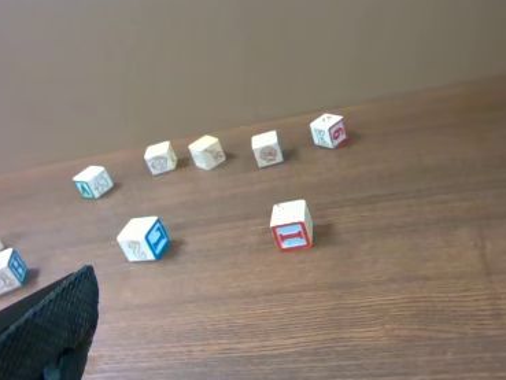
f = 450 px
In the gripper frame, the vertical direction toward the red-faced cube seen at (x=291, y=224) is down.
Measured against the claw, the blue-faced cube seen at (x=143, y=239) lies left.
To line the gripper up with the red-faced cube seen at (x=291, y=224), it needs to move 2.0 centimetres left.
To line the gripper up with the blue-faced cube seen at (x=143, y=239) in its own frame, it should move 15.7 centimetres left and 18.8 centimetres down.
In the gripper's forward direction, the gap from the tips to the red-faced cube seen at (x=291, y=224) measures 23.9 centimetres.
